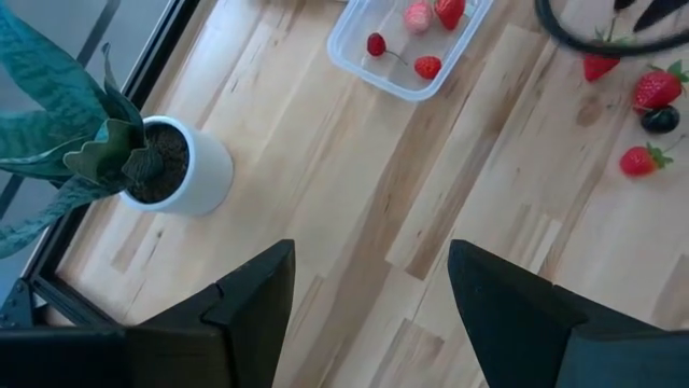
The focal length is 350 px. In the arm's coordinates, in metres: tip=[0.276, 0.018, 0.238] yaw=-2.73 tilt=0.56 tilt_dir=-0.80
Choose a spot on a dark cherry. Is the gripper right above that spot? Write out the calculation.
Dark cherry: at (661, 119)
Where the gripper would land: (412, 257)
Offset right in the picture ≈ 0.223 m
Offset up in the picture ≈ 0.121 m
Picture right, in the arm's axes = (cos(yaw), sin(yaw)) = (cos(-2.73), sin(-2.73)) = (-0.916, -0.400)
Picture up, in the arm's axes = (-sin(yaw), cos(yaw)) = (0.400, -0.916)
Move = offset right × picture right + offset up × picture up = 0.223 × (-0.916, -0.400) + 0.121 × (0.400, -0.916) = (-0.156, -0.200) m
Target = tip + move = (0.276, 0.018) + (-0.156, -0.200) = (0.120, -0.182) m
Length of the move = √((-0.156)² + (-0.200)²) = 0.254 m
Lined up (within 0.02 m)? 0.254 ≥ 0.02, so no
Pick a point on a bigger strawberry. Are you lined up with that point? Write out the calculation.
Bigger strawberry: at (659, 87)
Where the gripper would land: (412, 257)
Offset right in the picture ≈ 0.221 m
Offset up in the picture ≈ 0.147 m
Picture right, in the arm's axes = (cos(yaw), sin(yaw)) = (cos(-2.73), sin(-2.73)) = (-0.916, -0.400)
Picture up, in the arm's axes = (-sin(yaw), cos(yaw)) = (0.400, -0.916)
Move = offset right × picture right + offset up × picture up = 0.221 × (-0.916, -0.400) + 0.147 × (0.400, -0.916) = (-0.144, -0.223) m
Target = tip + move = (0.276, 0.018) + (-0.144, -0.223) = (0.132, -0.205) m
Length of the move = √((-0.144)² + (-0.223)²) = 0.265 m
Lined up (within 0.02 m)? 0.265 ≥ 0.02, so no
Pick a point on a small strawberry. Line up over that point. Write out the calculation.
Small strawberry: at (426, 65)
Where the gripper would land: (412, 257)
Offset right in the picture ≈ 0.022 m
Offset up in the picture ≈ 0.196 m
Picture right, in the arm's axes = (cos(yaw), sin(yaw)) = (cos(-2.73), sin(-2.73)) = (-0.916, -0.400)
Picture up, in the arm's axes = (-sin(yaw), cos(yaw)) = (0.400, -0.916)
Move = offset right × picture right + offset up × picture up = 0.022 × (-0.916, -0.400) + 0.196 × (0.400, -0.916) = (0.058, -0.188) m
Target = tip + move = (0.276, 0.018) + (0.058, -0.188) = (0.334, -0.170) m
Length of the move = √(0.058² + (-0.188)²) = 0.197 m
Lined up to begin with (within 0.02 m)? 0.197 ≥ 0.02, so no
